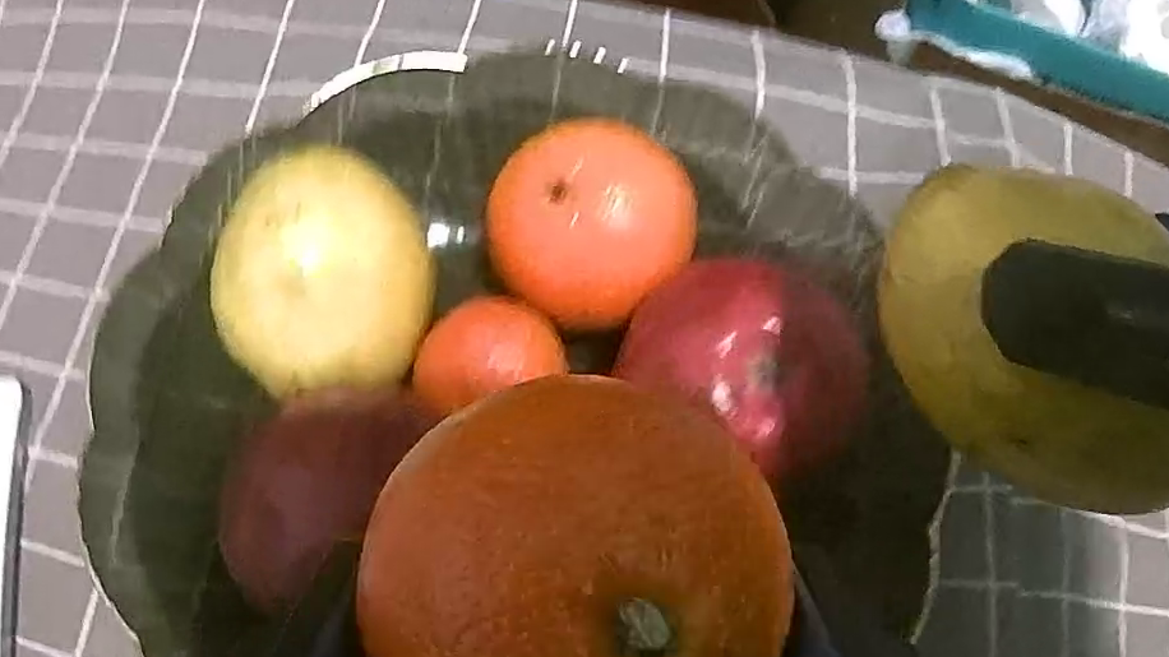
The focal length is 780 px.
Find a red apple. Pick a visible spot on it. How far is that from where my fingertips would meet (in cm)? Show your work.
Where the fingertips would meet: pixel (569, 556), depth: about 13.1 cm
Red apple: pixel (742, 336), depth: about 19.0 cm
Forward = object depth - fingertip depth = 19.0 - 13.1 = 5.9 cm
Right of the fingertips: about 4.3 cm
Down from the fingertips: about -3.9 cm
Straight-line distance = sqrt(forward^2 + right^2 + down^2) = sqrt(5.9^2 + 4.3^2 + (-3.9)^2) = 8.3 cm
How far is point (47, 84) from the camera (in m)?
0.280
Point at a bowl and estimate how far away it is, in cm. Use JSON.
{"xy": [167, 393], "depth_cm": 20.6}
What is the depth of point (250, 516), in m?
0.169
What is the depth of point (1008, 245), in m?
0.105
